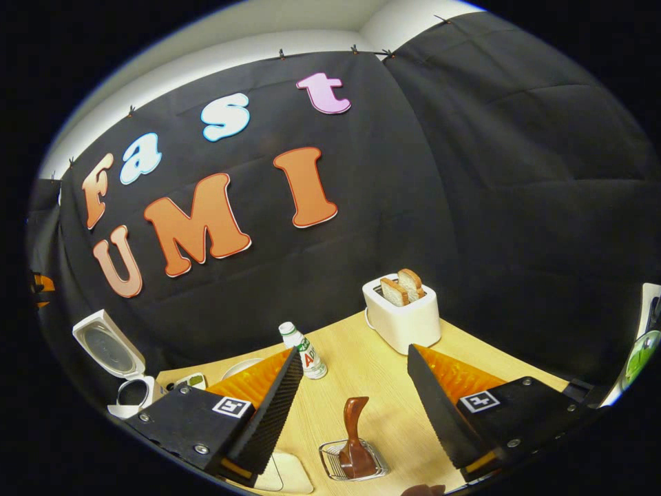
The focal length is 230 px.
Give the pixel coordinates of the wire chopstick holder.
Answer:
(330, 462)

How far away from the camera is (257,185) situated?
667 mm

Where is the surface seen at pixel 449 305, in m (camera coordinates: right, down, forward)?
(0.561, 0.309, 0.892)

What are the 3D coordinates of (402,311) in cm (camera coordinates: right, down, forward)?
(13.7, 13.9, 38.8)

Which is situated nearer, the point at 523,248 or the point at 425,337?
the point at 425,337

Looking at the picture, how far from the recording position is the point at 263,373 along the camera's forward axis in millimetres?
100

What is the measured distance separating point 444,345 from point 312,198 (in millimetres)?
627

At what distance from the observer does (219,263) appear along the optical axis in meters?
0.675

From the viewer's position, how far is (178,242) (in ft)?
2.051

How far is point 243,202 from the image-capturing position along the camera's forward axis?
66.5cm

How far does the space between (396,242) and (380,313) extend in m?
0.406

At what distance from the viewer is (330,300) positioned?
79.0 cm

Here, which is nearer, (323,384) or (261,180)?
(323,384)

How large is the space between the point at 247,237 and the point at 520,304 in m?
1.010

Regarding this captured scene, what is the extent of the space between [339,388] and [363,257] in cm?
51.8

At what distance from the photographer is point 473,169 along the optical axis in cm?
60.9

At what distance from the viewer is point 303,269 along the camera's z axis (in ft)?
2.454

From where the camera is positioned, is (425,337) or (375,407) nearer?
(375,407)
